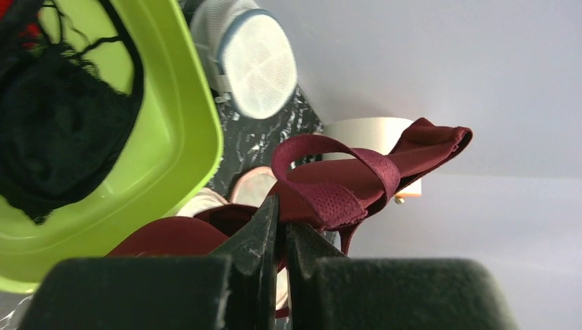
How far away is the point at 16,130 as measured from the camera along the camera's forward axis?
0.237 m

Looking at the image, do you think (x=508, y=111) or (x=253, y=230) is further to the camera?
(x=508, y=111)

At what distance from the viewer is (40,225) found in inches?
11.37

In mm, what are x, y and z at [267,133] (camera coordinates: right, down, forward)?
(-38, -71, 618)

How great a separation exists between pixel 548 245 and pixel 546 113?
323 millimetres

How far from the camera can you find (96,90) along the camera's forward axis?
0.308 m

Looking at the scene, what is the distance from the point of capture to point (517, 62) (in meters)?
0.516

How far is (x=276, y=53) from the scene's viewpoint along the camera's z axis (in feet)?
1.545

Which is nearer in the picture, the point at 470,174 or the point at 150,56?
the point at 150,56

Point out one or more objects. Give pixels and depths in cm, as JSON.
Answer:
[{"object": "black bra", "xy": [55, 137], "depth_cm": 27.7}]

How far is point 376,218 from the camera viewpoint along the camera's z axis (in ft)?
3.032

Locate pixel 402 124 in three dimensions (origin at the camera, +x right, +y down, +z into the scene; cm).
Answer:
(25.8, -9.5, 65.3)

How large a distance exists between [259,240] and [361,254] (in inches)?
34.19

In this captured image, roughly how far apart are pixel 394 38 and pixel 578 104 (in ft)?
1.198

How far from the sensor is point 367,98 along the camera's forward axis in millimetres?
716

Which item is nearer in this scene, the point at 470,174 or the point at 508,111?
the point at 508,111

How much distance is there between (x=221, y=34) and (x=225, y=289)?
0.403 metres

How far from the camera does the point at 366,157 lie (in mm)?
124
